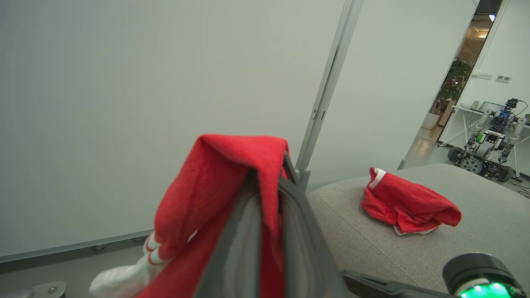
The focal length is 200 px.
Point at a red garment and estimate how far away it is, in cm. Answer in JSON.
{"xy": [402, 203], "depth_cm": 43.5}
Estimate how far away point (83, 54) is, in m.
0.37
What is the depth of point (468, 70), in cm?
331.8
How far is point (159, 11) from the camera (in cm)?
39.9
